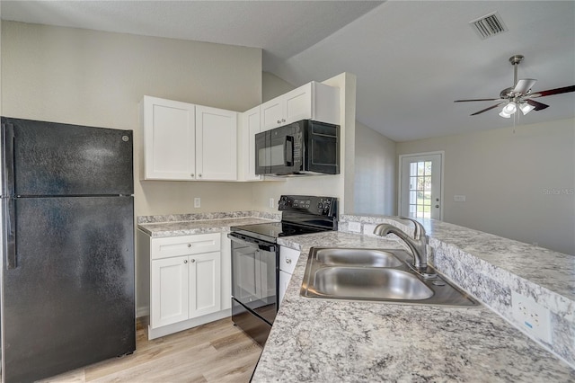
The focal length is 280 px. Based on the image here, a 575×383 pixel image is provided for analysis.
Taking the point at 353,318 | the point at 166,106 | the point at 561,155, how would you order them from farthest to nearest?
1. the point at 561,155
2. the point at 166,106
3. the point at 353,318

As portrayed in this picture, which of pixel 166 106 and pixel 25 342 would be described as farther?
pixel 166 106

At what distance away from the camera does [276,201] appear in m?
3.14

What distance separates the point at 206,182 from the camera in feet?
10.3

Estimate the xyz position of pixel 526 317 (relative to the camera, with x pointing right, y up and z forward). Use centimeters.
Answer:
(58, -31, 68)

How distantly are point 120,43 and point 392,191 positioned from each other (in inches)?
220

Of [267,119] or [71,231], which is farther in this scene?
[267,119]

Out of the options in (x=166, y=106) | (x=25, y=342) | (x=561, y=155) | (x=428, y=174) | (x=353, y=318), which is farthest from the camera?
(x=428, y=174)

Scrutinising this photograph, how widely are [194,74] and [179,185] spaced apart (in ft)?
3.97

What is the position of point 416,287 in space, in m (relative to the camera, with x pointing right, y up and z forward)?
(0.52, -0.39, 1.14)

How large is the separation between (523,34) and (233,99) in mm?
2919

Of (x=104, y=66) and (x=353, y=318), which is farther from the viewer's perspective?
(x=104, y=66)

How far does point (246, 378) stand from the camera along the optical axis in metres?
1.81

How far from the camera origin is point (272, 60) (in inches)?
146

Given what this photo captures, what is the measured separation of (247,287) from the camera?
7.66 feet

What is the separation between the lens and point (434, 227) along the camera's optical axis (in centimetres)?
164

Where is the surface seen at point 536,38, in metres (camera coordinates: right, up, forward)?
(2.34, 1.44, 2.63)

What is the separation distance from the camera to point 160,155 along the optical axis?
8.27 feet

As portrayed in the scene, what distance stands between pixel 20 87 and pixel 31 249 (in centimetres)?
143

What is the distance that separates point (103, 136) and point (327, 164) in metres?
1.62

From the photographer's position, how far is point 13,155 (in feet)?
5.35

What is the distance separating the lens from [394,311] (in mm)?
834

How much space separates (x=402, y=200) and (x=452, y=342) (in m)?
6.06
